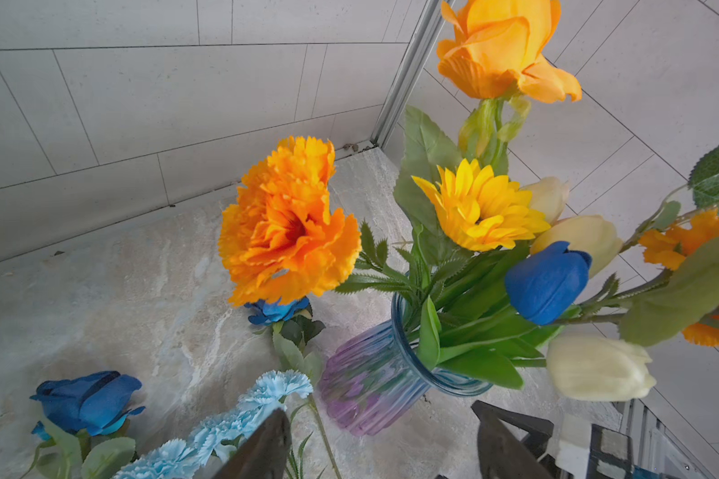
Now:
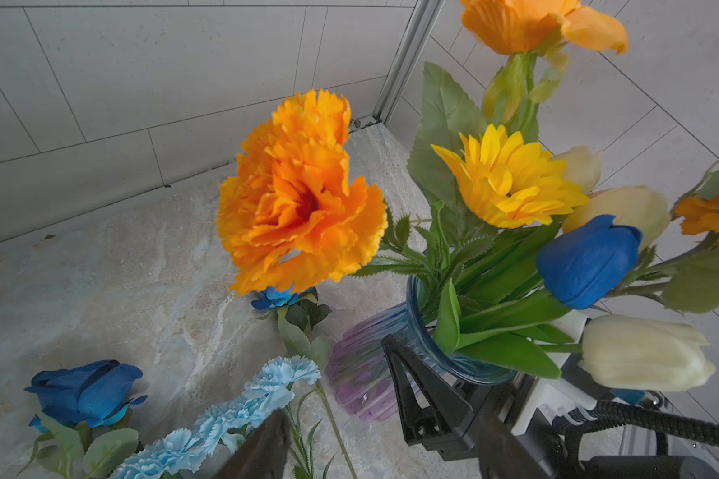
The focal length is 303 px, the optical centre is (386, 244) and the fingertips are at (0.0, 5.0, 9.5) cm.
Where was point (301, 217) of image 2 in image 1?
[290, 241]
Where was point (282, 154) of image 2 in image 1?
[275, 190]
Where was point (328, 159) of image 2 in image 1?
[312, 195]
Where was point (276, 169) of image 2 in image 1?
[269, 202]
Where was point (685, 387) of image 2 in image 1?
[629, 396]
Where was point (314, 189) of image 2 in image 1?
[301, 218]
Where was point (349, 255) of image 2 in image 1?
[328, 273]
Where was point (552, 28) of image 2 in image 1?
[512, 81]
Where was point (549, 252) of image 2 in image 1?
[513, 273]
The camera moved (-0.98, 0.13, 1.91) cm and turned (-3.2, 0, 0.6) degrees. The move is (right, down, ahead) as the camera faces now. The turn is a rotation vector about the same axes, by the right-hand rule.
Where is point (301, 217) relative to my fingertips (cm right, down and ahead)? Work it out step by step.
In image 1: (290, 241)
Lens distortion: small
With the camera's turn undone = (290, 241) rotated by (3.2, 0, -0.6) degrees = (290, 225)
Shift in x = 290 - 301 = -11 px
Pixels from centre = 290 - 386 = -96 px
Depth = (focal length * move right - pixels from centre * move ahead) / shift = (303 * (-0.98) - (-96) * 1.91) / (-11) = (-296.94 - (-183.36)) / (-11) = -113.58 / (-11) = 10.3 cm
Right of the camera = (x - centre x) * depth / focal length = (301 - 386) * 10.3 / 303 = -2.9 cm
Down from the camera = (y - centre y) * depth / focal length = (217 - 244) * 10.3 / 303 = -0.9 cm
Offset = (right, down, depth) - fingertips = (-2.9, -0.9, 10.3) - (0.0, 5.0, 9.5) = (-2.9, -5.9, 0.8) cm
Between the fingers? no
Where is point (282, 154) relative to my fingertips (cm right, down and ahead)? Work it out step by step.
In image 1: (275, 190)
Lens distortion: small, but non-square pixels can throw off triangulation
Estimated depth ≈ 9.1 cm
Right of the camera ≈ -3.1 cm
Down from the camera ≈ -2.5 cm
Offset = (right, down, depth) - fingertips = (-3.1, -2.5, 9.1) - (0.0, 5.0, 9.5) = (-3.1, -7.5, -0.4) cm
Between the fingers? no
